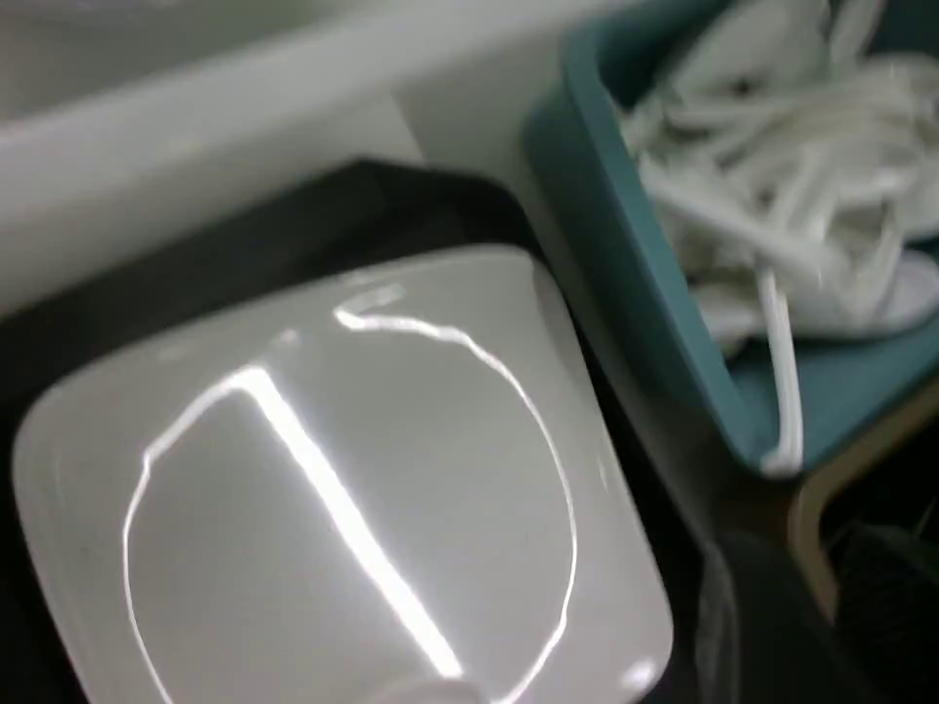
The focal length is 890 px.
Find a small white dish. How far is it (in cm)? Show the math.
Location: (327, 506)
Endpoints: (50, 608), (613, 454)
Apparent size = √((613 - 50)² + (608 - 454)²) = 584 px
Real size ≈ 24.3 cm
Distance = focal length · real size / apparent size = 890 · 24.3 / 584 = 37.0 cm
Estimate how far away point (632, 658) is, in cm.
41.1
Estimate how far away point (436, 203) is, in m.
0.399
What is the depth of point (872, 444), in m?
0.400
